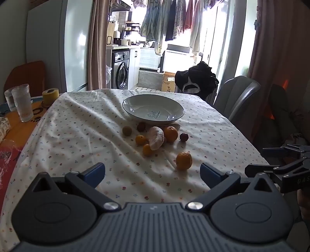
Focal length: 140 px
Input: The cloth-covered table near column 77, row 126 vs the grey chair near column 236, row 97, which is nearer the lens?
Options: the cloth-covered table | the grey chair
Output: the cloth-covered table
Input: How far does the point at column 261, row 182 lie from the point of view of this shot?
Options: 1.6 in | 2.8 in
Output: 2.8 in
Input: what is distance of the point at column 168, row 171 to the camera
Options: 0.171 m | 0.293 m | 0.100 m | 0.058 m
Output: 0.293 m
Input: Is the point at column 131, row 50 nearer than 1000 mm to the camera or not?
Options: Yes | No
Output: No
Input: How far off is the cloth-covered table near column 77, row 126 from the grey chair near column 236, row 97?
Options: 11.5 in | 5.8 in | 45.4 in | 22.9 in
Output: 45.4 in
